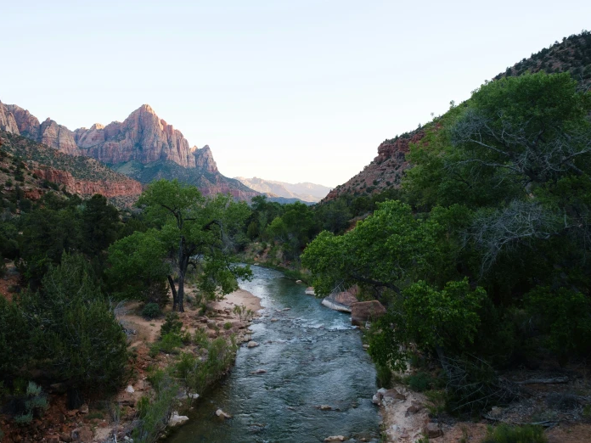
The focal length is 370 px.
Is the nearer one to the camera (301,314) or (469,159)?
(469,159)

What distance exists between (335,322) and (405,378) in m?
9.84

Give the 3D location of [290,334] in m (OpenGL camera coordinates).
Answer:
(-0.28, -6.55, -21.14)

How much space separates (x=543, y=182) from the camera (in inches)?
477

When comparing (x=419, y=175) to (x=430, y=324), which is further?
(x=419, y=175)

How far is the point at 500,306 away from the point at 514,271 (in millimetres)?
1512

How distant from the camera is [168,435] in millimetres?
10674

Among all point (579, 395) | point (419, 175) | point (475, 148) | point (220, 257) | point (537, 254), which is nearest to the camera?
point (579, 395)

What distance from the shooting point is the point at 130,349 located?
48.3ft

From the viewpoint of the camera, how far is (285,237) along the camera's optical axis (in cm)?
5626

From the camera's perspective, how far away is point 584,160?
11661 mm

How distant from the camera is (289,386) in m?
14.5

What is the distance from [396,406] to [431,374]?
223 cm

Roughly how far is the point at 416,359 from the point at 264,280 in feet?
91.6

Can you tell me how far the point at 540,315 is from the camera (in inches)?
442

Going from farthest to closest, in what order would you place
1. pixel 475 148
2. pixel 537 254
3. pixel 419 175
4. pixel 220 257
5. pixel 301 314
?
pixel 301 314
pixel 220 257
pixel 419 175
pixel 475 148
pixel 537 254

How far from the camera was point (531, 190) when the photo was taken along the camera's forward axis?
43.3 feet

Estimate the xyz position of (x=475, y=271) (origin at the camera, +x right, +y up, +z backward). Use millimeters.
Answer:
(5976, -1680, -12278)

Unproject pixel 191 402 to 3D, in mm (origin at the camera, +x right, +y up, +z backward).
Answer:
(-3578, -6229, -12491)

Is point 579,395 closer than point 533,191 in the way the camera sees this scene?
Yes

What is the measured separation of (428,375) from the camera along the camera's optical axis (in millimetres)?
13155

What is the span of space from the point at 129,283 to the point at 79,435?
41.9 ft

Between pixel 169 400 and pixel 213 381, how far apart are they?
3629 mm
